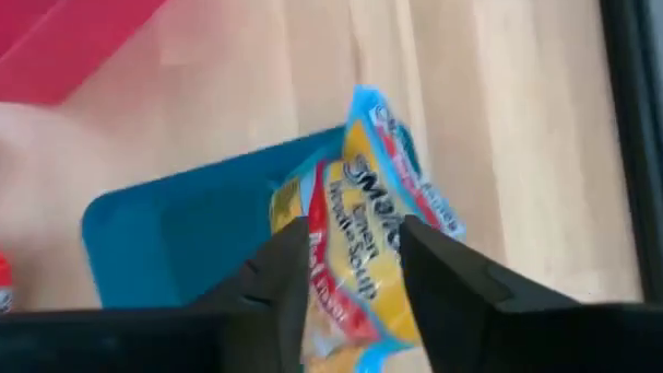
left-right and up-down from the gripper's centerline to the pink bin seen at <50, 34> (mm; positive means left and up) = [+169, +61]
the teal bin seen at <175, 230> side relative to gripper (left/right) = left
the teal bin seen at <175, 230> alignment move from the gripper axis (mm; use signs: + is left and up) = [+118, -69]
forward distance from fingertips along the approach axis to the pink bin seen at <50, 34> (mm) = 122
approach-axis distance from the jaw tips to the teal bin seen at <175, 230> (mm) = 127
